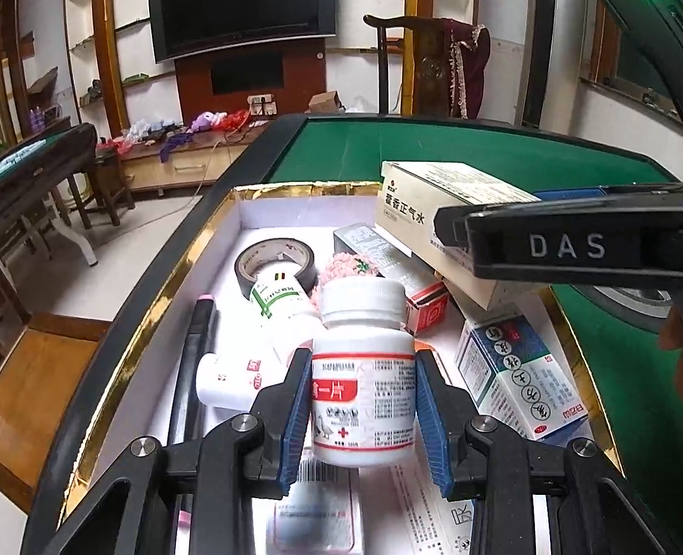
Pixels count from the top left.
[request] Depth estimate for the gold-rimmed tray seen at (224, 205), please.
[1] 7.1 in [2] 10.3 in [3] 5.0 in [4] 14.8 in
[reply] [2]
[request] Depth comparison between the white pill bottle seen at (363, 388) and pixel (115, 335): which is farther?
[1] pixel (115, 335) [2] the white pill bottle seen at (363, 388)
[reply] [1]
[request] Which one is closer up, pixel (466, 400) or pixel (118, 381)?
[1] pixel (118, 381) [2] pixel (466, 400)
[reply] [2]
